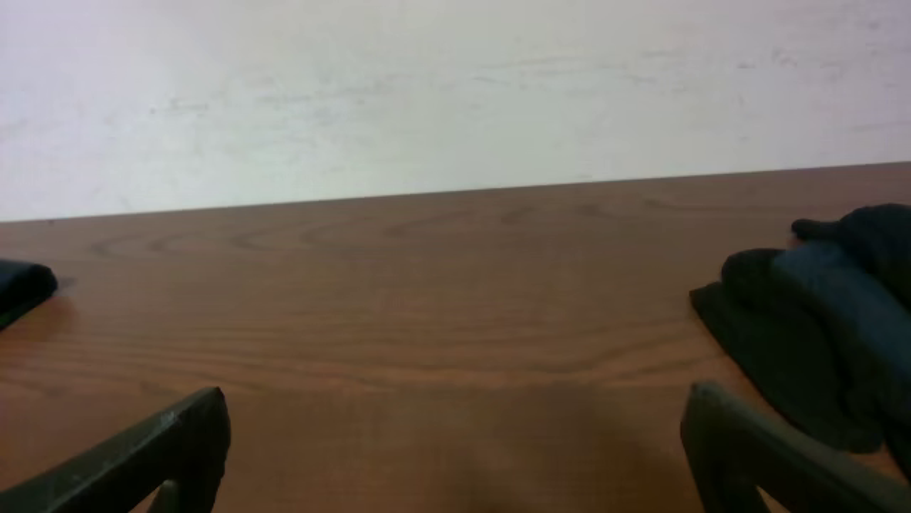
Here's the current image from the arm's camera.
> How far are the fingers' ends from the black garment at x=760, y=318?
approx. 32.1 cm
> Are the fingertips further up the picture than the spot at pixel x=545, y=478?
yes
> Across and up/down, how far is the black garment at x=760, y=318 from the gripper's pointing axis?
right 22.0 cm / down 10.6 cm
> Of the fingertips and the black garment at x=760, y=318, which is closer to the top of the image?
the black garment at x=760, y=318
